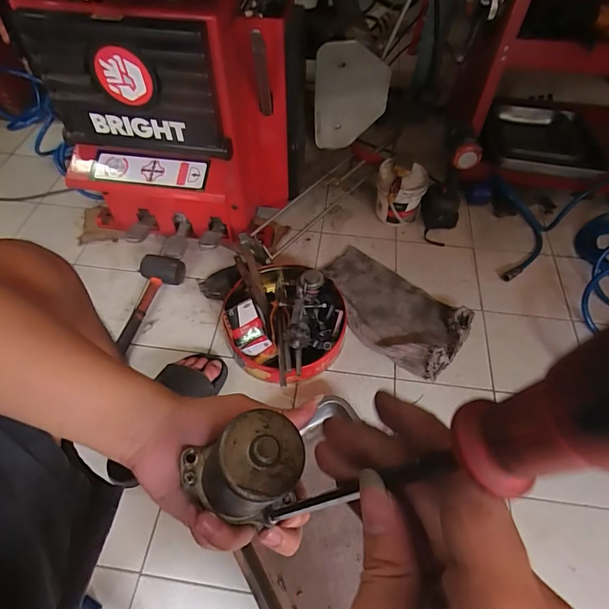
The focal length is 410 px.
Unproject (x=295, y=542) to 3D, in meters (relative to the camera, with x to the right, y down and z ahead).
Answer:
(-0.006, 0.159, 0.275)

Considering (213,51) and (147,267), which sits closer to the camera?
(213,51)

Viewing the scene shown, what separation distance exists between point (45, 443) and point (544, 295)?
0.996m

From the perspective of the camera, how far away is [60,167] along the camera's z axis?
1.101 meters

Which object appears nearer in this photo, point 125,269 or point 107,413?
point 107,413

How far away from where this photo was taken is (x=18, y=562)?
1.113 feet

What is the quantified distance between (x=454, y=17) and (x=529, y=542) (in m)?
1.369

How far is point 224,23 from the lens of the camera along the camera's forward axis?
687 mm

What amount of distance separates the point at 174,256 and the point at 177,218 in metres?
0.113

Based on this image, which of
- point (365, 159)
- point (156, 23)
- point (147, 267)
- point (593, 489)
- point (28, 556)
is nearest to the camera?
point (28, 556)

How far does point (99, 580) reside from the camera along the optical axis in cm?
64.6

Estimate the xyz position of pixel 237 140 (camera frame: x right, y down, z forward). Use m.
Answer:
(-0.158, -0.388, 0.971)

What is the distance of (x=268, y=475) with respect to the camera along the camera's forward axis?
219mm

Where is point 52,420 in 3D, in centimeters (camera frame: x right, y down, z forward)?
(-17.4, 8.0, 28.5)

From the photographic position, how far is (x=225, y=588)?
25.49 inches

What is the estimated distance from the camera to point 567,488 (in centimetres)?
72.2

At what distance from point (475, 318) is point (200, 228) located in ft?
2.252

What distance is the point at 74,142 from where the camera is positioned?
83.9 centimetres

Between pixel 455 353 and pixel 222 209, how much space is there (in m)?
0.614

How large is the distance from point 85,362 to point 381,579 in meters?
0.245

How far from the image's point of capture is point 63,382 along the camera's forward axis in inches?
11.19

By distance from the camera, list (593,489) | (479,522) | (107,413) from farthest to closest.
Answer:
(593,489)
(107,413)
(479,522)

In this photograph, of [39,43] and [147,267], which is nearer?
[39,43]
